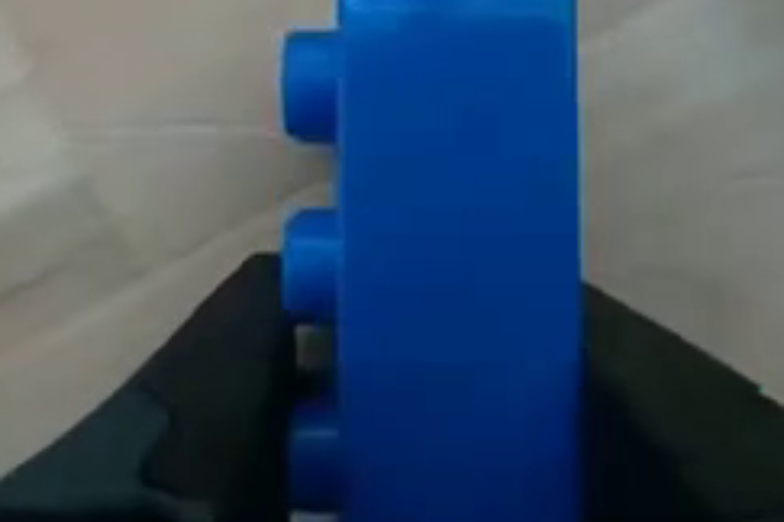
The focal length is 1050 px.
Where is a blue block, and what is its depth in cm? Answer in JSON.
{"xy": [437, 85], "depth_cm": 8.5}
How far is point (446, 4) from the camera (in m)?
0.086
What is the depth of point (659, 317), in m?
0.114
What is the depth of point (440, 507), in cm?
8.2
